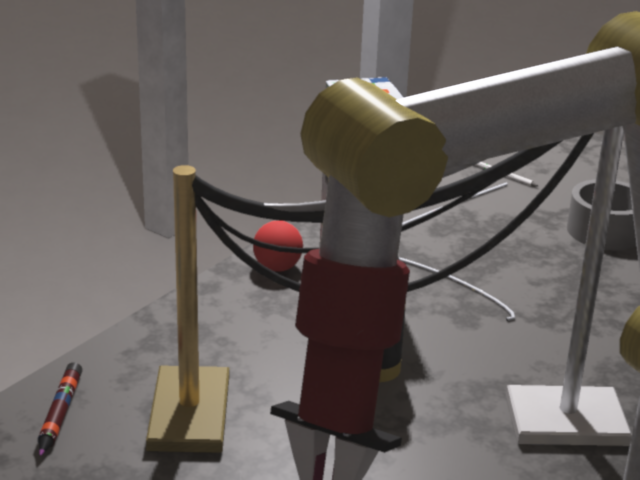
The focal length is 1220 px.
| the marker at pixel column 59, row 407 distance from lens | 1.12 meters. |
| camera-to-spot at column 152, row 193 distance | 3.24 meters. |
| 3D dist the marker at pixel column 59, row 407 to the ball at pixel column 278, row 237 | 0.33 meters. |
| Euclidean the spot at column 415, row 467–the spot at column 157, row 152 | 2.19 meters. |
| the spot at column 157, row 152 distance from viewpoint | 3.17 meters. |
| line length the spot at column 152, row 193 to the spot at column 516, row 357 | 2.12 meters. |
